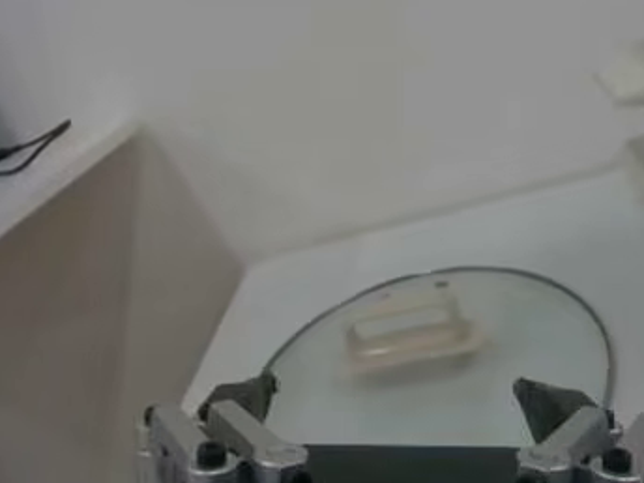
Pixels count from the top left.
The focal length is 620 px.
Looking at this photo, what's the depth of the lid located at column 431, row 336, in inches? around 17.3 inches
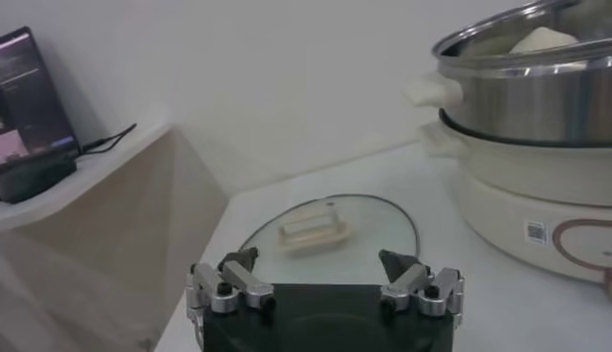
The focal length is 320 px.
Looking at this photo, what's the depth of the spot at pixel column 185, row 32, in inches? around 23.4 inches
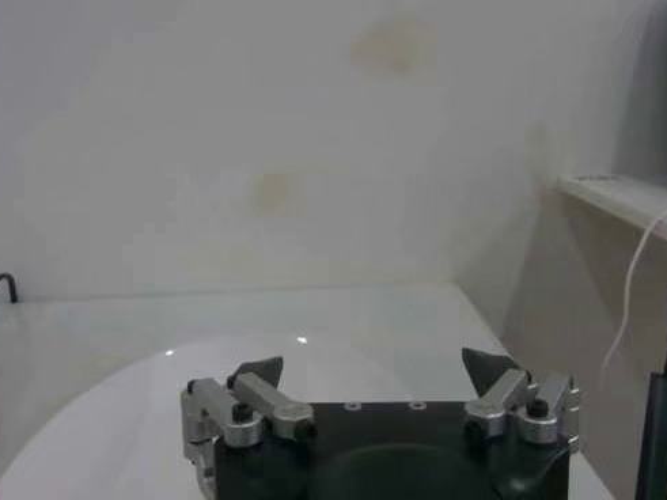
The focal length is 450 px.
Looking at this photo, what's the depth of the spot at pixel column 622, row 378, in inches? around 29.6 inches
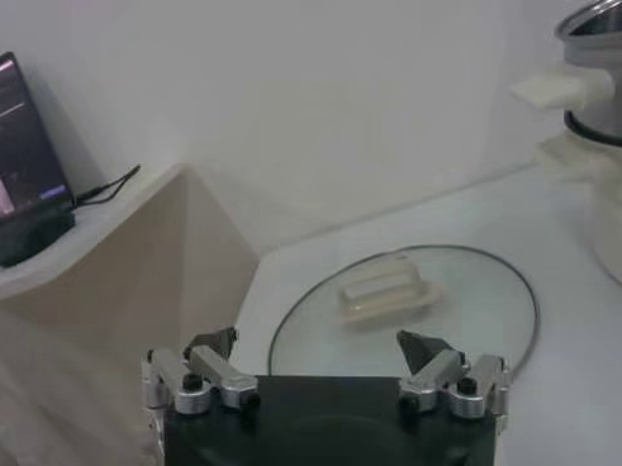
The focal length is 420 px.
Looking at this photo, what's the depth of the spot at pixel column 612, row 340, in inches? around 13.1 inches
